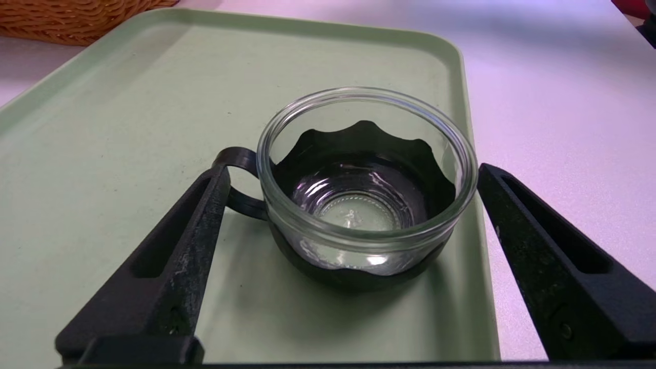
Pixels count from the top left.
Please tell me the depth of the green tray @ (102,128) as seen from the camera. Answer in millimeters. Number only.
200
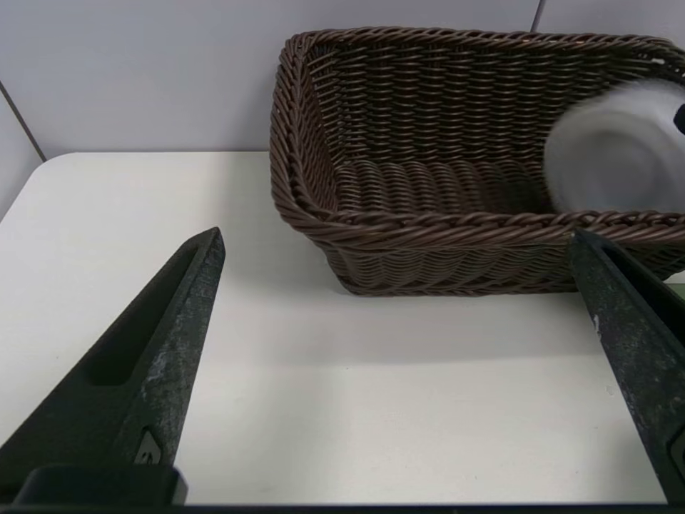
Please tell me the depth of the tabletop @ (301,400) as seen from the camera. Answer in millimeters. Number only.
262
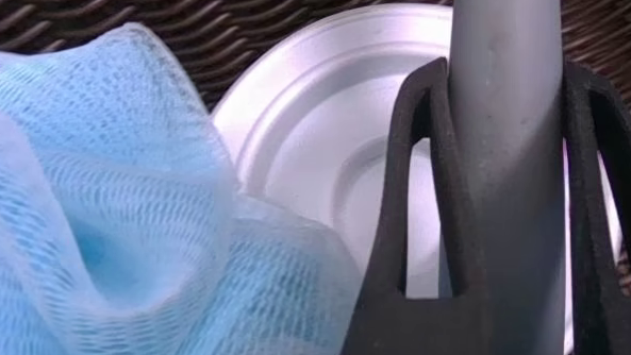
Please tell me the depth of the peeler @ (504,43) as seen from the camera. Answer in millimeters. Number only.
106
